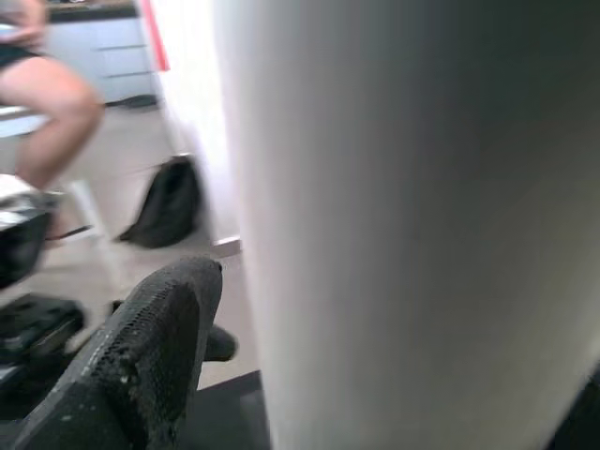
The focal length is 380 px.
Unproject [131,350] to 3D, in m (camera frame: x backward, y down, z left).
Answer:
(-0.063, 0.021, 0.027)

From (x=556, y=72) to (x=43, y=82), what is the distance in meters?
1.174

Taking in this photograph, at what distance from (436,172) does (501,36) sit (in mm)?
31

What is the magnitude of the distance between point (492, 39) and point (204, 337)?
0.079 metres

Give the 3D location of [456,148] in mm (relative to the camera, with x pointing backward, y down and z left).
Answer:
(-50, -9, -20)

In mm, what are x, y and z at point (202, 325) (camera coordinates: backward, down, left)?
(-82, 22, 20)

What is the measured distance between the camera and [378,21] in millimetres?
46

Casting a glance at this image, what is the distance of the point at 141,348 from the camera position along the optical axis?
6.4 cm

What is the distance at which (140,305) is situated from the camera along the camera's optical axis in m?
0.070

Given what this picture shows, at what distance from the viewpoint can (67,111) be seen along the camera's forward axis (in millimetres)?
978

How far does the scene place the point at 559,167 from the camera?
0.052 metres

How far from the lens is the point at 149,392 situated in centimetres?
6.5

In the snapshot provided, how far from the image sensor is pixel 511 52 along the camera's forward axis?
66 millimetres

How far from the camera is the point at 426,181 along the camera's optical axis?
52mm

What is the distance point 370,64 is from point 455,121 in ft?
0.043

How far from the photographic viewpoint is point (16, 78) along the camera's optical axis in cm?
95.0

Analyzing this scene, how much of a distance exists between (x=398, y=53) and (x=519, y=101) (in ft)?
0.054

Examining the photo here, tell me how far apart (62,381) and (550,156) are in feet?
0.258
